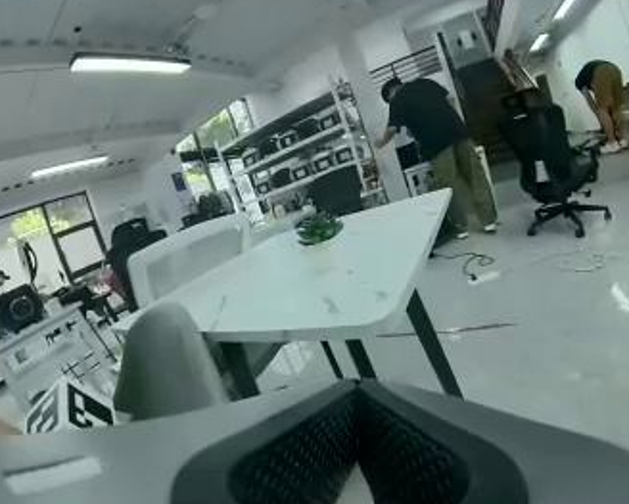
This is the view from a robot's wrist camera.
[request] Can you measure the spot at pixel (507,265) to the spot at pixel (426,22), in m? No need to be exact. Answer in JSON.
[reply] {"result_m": 9.4}
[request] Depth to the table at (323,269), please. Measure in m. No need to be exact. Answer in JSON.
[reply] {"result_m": 0.4}
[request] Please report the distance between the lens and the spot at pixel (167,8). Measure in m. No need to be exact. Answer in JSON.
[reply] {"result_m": 2.0}
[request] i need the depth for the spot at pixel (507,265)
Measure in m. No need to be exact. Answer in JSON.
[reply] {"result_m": 1.7}
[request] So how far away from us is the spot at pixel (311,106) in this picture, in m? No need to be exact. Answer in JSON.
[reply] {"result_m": 3.2}
